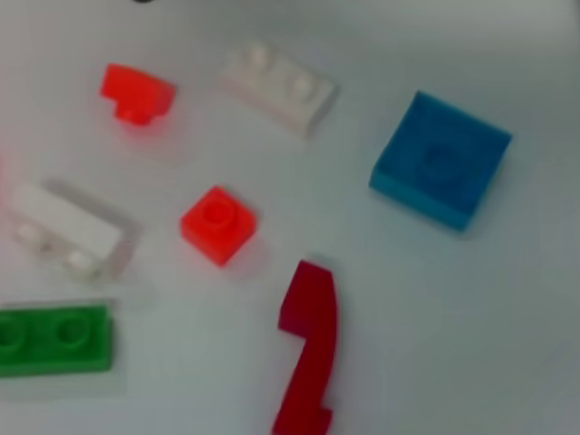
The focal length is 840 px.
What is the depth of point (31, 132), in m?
0.248
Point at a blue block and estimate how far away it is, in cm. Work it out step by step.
Position in the image: (438, 164)
Endpoints: (416, 208), (463, 112)
Size in the image = √((463 - 416)² + (208 - 112)²) = 107 px
Physical size ≈ 3.3 cm
Depth = focal length · physical size / size in the image = 840 · 3.3 / 107 = 25.9 cm
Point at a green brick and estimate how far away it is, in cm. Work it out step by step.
Position in the image: (65, 340)
Endpoints: (44, 309), (46, 373)
Size in the image = √((46 - 44)² + (373 - 309)²) = 64 px
Physical size ≈ 1.7 cm
Depth = focal length · physical size / size in the image = 840 · 1.7 / 64 = 22.3 cm
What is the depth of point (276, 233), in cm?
24.3
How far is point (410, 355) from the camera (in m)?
0.234
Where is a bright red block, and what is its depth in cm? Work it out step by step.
Position in the image: (141, 97)
Endpoints: (102, 86), (169, 108)
Size in the image = √((169 - 102)² + (108 - 86)²) = 71 px
Physical size ≈ 2.0 cm
Depth = focal length · physical size / size in the image = 840 · 2.0 / 71 = 23.7 cm
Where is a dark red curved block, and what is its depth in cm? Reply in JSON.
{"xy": [307, 315], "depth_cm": 22.2}
